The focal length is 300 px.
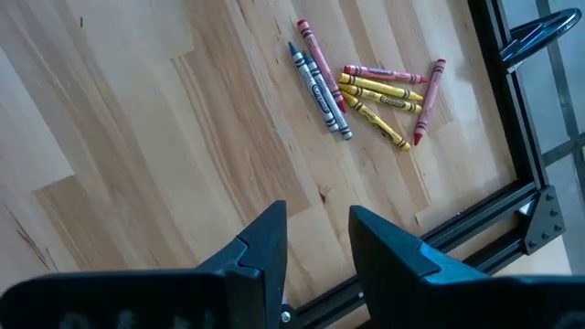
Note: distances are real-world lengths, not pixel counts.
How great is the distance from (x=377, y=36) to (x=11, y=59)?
0.990ft

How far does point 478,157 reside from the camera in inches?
13.10

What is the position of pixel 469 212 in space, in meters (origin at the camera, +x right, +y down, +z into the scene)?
(0.191, 0.053, 0.328)

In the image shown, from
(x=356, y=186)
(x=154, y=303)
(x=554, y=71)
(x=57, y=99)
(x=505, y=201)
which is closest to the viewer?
(x=154, y=303)

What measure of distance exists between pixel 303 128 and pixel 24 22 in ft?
0.747

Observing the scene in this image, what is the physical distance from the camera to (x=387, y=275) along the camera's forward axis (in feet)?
0.244

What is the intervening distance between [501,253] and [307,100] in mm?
278

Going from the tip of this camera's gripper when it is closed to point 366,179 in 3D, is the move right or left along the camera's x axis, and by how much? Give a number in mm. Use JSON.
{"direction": "right", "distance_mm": 58}

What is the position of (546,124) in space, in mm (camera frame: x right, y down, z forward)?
(1266, -205, 1495)

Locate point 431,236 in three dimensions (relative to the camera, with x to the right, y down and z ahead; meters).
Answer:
(0.145, 0.077, 0.318)

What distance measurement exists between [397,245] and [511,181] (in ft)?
1.172

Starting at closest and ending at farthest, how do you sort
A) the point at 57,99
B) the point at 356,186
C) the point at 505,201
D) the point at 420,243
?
1. the point at 420,243
2. the point at 57,99
3. the point at 356,186
4. the point at 505,201

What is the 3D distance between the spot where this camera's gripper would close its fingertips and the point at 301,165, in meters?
0.173

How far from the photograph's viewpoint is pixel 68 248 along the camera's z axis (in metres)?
0.236

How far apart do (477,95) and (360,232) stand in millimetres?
310

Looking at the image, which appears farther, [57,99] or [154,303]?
[57,99]

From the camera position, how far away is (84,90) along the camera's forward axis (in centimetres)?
23.0

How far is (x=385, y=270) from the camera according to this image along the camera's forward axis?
0.245 feet

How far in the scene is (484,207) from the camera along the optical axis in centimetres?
32.4

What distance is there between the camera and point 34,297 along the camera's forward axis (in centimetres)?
3.6

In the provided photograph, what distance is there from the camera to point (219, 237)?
10.51 inches

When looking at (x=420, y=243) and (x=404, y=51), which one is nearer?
(x=420, y=243)

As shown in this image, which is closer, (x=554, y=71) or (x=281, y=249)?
(x=281, y=249)

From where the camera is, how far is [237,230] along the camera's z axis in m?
0.271

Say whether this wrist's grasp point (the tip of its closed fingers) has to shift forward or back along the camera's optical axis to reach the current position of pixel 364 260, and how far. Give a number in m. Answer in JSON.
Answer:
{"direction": "back", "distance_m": 0.020}

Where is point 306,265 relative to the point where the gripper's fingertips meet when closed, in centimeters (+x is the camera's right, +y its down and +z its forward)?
(-0.2, 8.0, 18.2)

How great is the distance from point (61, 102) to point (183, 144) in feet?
0.309
